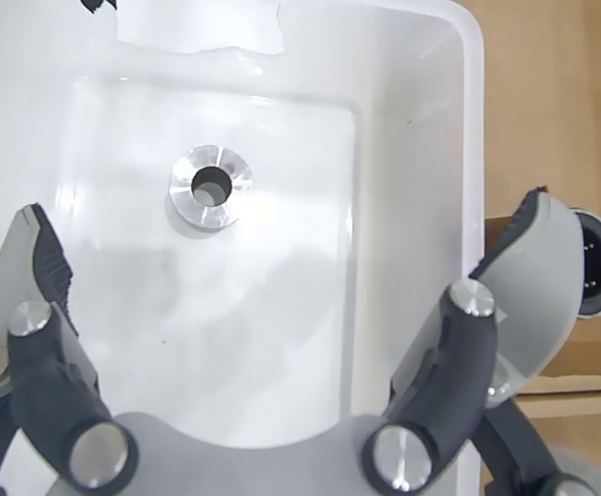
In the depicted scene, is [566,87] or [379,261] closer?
[379,261]

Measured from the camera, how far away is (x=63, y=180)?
206mm

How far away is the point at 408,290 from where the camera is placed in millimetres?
193

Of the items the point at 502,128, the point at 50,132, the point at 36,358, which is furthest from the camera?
the point at 502,128

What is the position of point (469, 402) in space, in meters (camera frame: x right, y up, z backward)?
(0.029, -0.027, -0.077)

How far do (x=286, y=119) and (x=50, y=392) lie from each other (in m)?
0.195

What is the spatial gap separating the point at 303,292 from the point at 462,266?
0.344 feet

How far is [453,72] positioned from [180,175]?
0.410ft

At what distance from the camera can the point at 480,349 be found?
8.3 cm

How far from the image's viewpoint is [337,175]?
24.2 cm

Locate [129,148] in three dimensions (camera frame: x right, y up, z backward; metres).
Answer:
(-0.097, 0.055, -0.214)

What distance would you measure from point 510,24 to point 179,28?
0.234 metres

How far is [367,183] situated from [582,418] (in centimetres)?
20.7

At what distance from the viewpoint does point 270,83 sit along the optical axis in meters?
0.219

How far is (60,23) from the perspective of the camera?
15.8cm

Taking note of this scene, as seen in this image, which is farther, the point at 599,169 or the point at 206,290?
the point at 599,169

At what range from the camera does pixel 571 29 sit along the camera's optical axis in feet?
0.906

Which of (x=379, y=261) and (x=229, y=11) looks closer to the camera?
(x=229, y=11)

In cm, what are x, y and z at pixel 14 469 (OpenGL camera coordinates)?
(-14.5, -11.3, -20.6)

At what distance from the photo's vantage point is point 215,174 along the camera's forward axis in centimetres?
18.0

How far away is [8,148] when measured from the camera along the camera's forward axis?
168 mm

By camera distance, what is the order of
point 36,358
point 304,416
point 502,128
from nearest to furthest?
point 36,358 < point 304,416 < point 502,128

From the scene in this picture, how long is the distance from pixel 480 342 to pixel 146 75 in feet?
0.687
